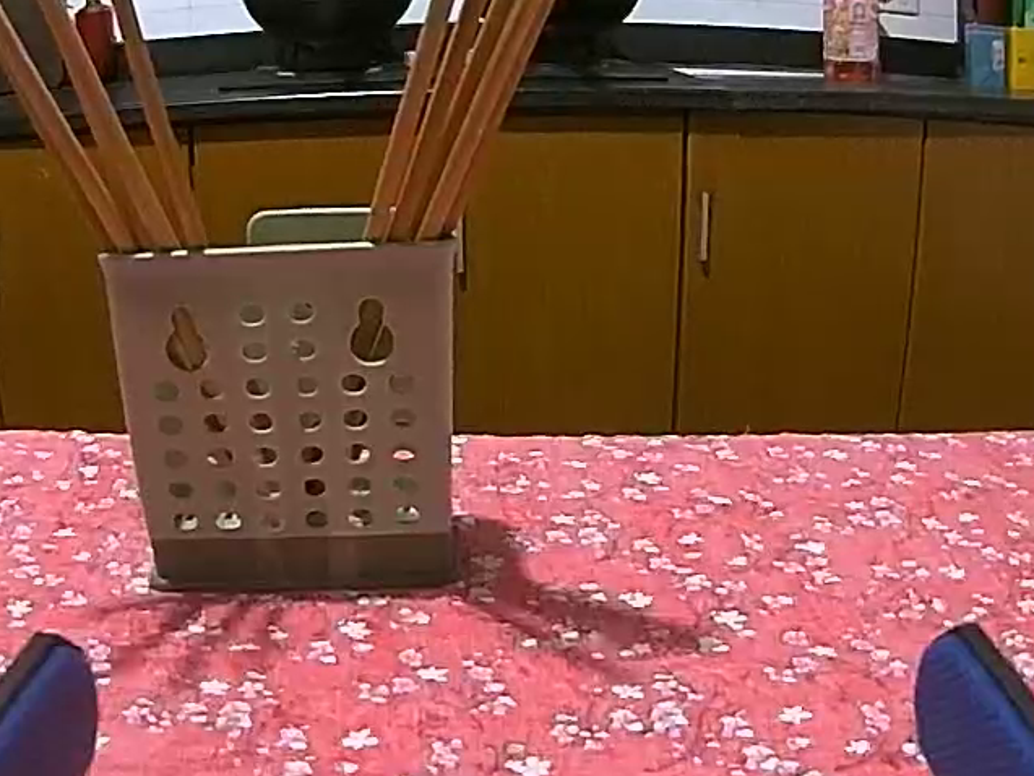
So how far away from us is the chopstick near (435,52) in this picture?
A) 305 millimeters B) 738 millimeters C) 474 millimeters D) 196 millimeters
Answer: A)
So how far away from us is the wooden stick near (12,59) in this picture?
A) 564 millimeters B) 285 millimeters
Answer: B)
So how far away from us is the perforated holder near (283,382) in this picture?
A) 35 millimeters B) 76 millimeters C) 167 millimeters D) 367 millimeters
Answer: D)
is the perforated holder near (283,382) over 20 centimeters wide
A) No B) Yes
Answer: A)
